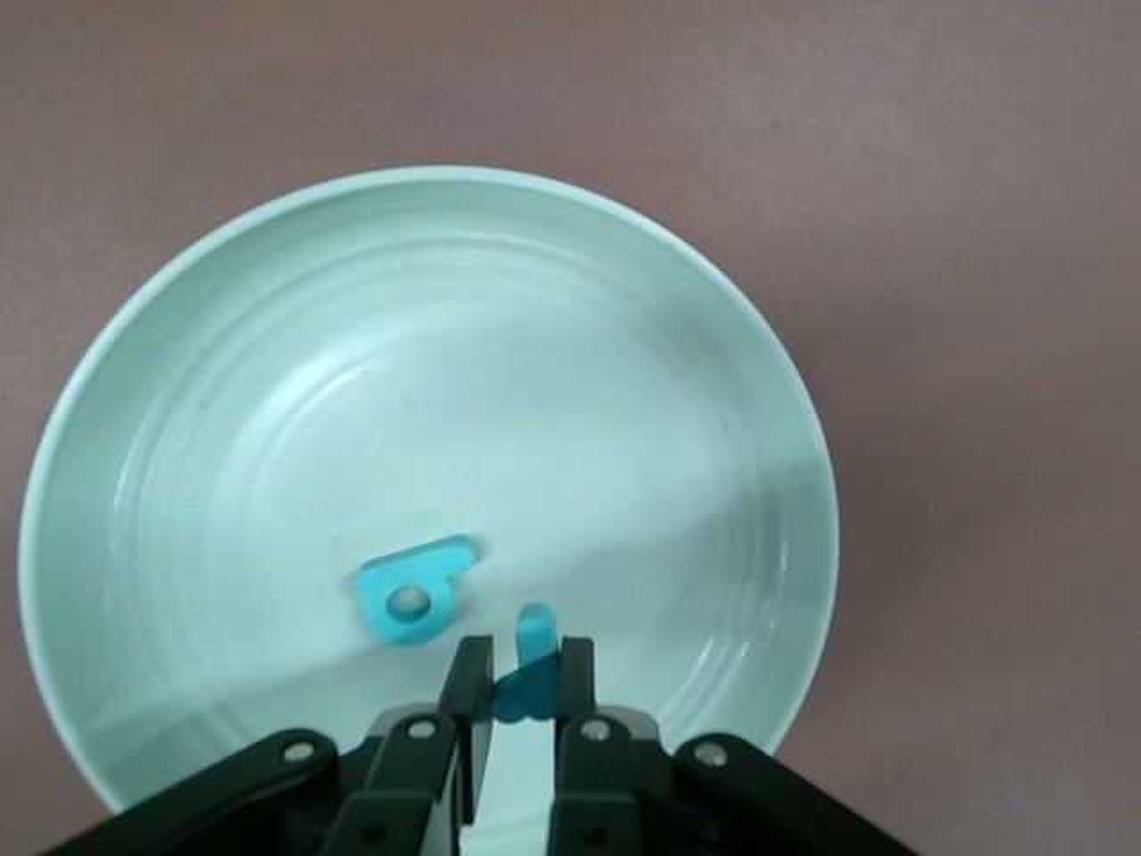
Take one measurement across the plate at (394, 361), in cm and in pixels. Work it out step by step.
Real size ≈ 18.9 cm
Edge pixels: (25, 509), (823, 437)
Size in pixels = √((823 - 25)² + (509 - 437)²) = 801 px
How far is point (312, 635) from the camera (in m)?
0.188
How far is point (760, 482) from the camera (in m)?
0.193
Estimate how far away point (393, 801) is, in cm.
9.4
